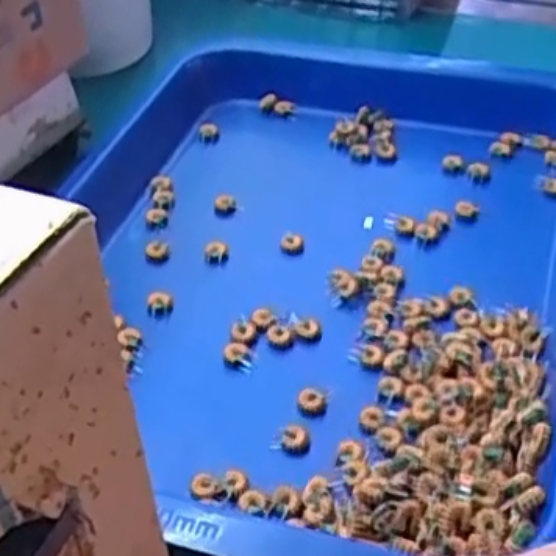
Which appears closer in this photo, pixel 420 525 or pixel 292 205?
pixel 420 525

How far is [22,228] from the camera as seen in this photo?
17.2 cm

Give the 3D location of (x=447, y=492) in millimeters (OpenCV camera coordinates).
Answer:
(69, 87, 370)

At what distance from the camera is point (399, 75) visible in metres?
0.61

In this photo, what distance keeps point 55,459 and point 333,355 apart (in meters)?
0.28

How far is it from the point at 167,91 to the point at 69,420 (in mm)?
438

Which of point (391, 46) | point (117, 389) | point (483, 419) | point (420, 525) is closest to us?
point (117, 389)

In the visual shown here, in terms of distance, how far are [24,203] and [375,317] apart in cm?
30.9

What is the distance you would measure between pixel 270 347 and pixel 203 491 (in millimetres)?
93

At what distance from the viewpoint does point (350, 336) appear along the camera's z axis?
1.529ft

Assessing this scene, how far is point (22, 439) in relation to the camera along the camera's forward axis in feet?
0.57

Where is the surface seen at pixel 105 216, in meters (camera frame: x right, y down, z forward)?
(-0.106, -0.038, 0.561)

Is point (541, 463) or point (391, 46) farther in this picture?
point (391, 46)

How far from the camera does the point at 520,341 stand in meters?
0.45

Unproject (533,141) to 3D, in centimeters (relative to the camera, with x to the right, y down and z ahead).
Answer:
(16.7, -8.9, 58.5)

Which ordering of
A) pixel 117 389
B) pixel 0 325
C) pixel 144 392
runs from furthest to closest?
pixel 144 392
pixel 117 389
pixel 0 325

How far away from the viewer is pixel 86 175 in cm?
53.2

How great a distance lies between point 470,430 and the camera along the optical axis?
401mm

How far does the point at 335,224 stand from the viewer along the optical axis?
1.783 feet

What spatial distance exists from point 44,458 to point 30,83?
1.271ft

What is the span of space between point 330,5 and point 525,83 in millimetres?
223

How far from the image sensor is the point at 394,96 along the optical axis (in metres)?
0.61

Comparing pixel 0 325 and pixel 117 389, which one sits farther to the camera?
pixel 117 389
